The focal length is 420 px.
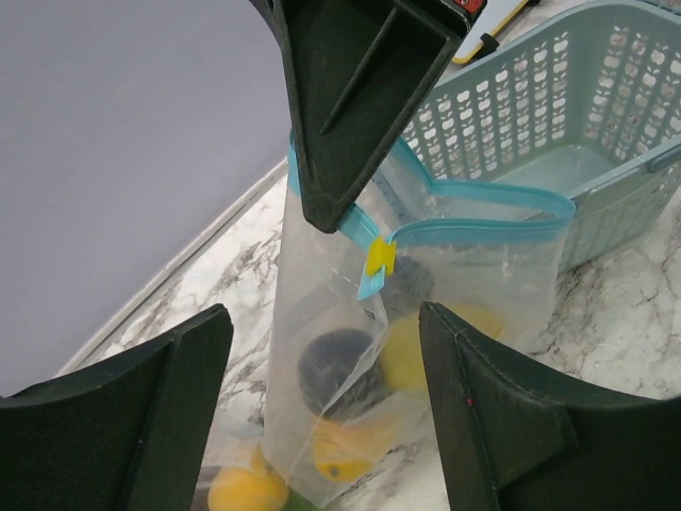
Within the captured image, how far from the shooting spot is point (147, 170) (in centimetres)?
58.0

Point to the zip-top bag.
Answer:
(467, 278)

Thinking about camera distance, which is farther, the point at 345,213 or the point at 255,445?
the point at 255,445

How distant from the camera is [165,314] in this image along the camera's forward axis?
61.2 cm

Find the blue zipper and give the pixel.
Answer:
[479,231]

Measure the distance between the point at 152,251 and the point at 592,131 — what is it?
629 mm

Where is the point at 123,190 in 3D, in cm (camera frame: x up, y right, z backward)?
(9.8, -30.4, -57.2)

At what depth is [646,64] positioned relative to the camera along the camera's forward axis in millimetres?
391

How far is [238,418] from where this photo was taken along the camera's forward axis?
484 mm

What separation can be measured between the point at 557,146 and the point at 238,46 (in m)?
0.45

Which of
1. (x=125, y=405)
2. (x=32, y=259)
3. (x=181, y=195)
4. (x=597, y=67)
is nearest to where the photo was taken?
(x=125, y=405)

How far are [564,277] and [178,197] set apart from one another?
534 mm

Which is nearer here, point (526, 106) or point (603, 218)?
point (603, 218)

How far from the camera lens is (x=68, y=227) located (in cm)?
54.7

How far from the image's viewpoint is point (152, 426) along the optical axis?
8.5 centimetres

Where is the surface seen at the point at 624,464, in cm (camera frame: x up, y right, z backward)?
(-2.3, 3.2, -4.7)

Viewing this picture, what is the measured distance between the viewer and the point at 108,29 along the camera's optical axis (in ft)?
1.55

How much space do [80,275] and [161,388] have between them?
1.978ft

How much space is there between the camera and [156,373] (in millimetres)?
89
